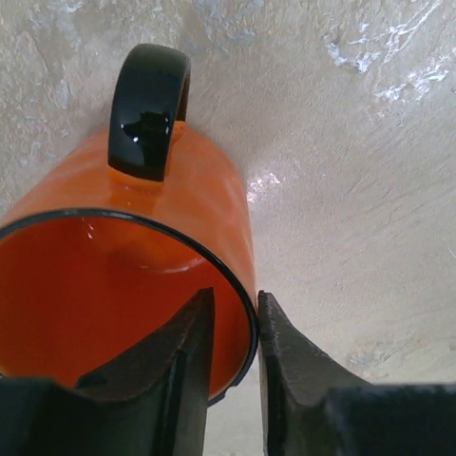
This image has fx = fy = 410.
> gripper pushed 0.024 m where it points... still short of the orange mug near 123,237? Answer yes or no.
yes
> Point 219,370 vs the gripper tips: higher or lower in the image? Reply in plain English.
In the image, point 219,370 appears lower than the gripper tips.
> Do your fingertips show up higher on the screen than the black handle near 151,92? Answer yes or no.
no
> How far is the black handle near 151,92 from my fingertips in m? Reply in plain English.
approx 0.079 m
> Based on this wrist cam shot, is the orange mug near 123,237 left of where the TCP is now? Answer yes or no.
yes
